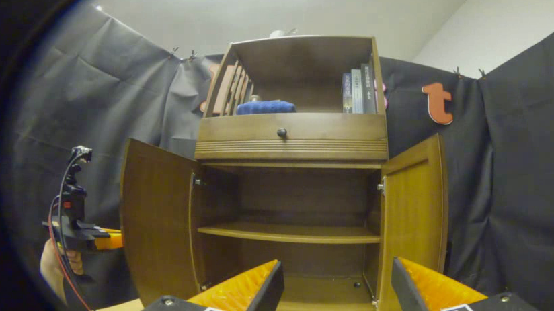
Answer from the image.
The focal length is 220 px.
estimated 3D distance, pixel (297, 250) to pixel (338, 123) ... 48 cm
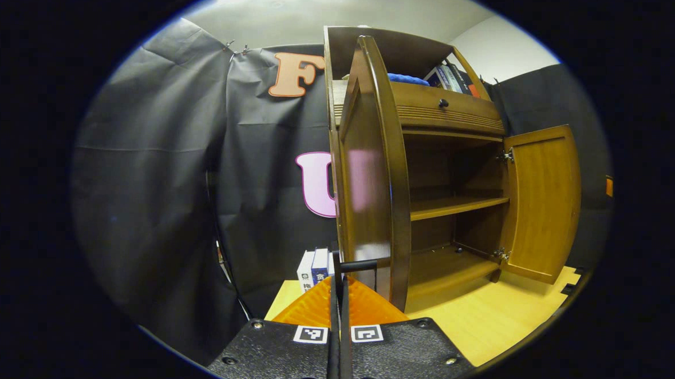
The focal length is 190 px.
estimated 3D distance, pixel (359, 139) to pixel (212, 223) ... 49 cm
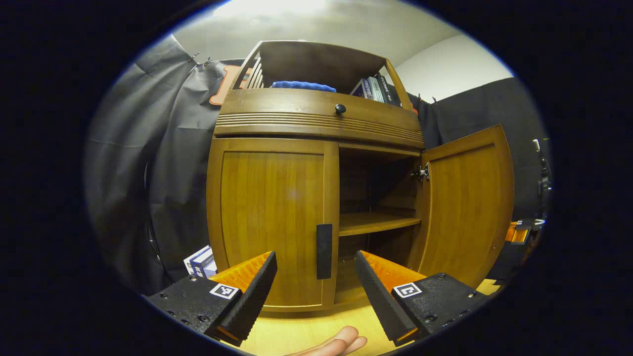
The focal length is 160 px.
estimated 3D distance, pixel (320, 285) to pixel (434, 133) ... 128 cm
